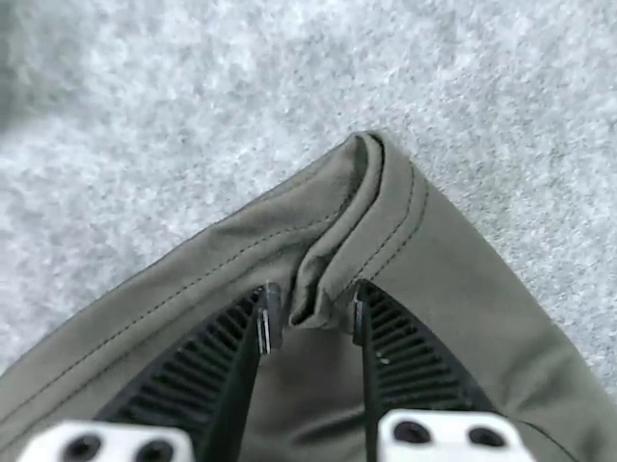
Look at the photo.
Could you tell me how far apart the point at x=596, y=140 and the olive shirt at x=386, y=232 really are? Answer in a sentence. The point at x=596, y=140 and the olive shirt at x=386, y=232 are 0.079 meters apart.
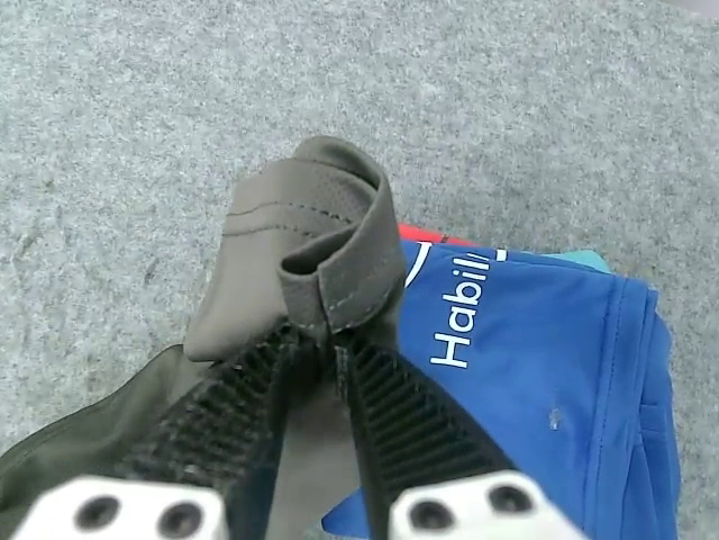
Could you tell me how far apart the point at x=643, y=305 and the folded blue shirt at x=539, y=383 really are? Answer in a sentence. The point at x=643, y=305 and the folded blue shirt at x=539, y=383 are 0.062 meters apart.
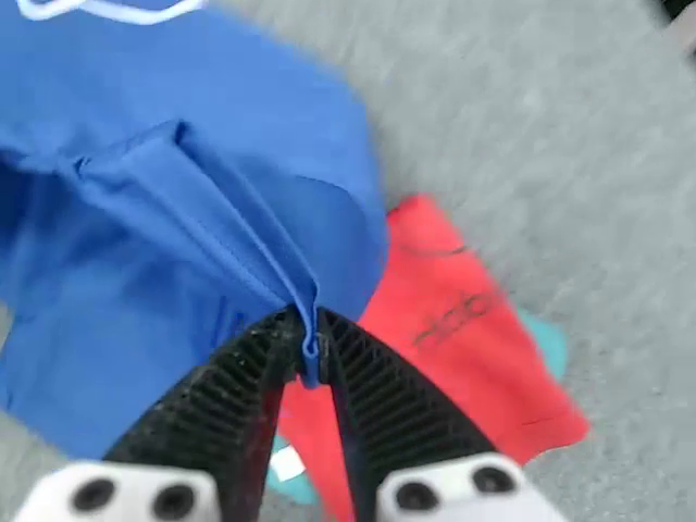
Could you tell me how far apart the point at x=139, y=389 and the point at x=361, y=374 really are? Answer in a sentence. The point at x=139, y=389 and the point at x=361, y=374 are 0.175 meters apart.
